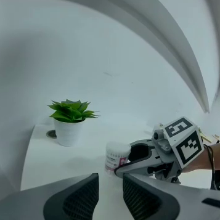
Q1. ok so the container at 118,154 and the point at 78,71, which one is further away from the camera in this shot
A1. the point at 78,71

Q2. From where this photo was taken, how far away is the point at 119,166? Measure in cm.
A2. 16.9cm

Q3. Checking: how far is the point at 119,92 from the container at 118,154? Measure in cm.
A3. 42.3cm

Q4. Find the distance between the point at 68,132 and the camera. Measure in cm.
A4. 26.5cm

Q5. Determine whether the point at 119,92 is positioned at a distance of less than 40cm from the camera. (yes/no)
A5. no

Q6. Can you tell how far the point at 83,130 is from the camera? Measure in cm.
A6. 41.8cm

